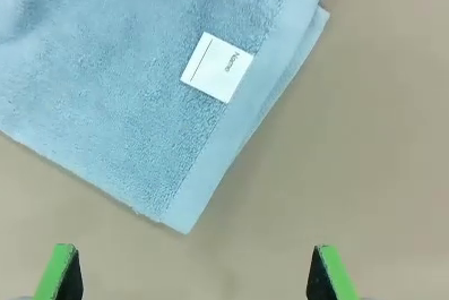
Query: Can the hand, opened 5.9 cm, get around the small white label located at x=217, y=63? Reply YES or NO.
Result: YES.
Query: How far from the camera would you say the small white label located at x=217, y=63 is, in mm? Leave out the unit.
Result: 235
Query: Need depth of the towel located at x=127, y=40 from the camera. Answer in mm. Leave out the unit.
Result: 232
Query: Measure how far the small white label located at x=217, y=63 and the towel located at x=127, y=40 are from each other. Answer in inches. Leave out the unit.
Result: 2.1
